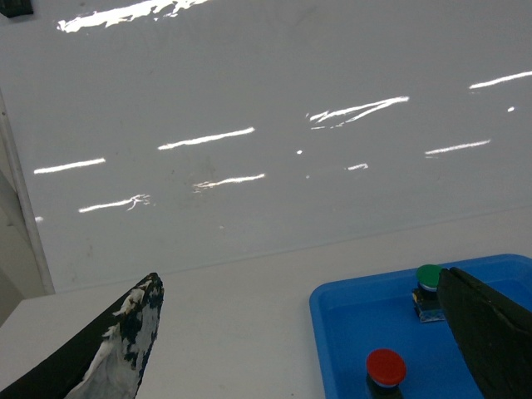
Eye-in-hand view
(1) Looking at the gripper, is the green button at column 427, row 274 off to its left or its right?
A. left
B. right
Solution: B.
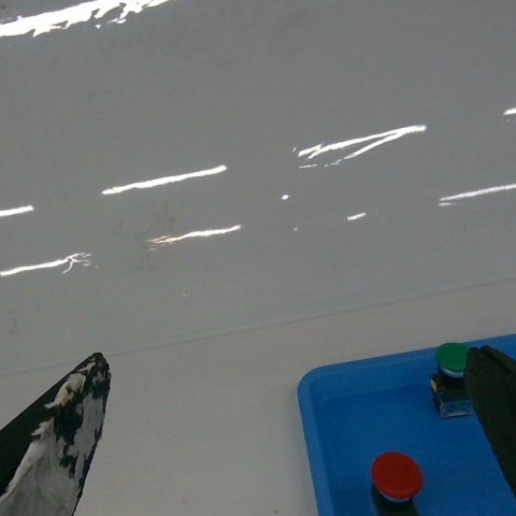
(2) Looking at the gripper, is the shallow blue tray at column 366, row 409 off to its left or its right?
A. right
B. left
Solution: A.
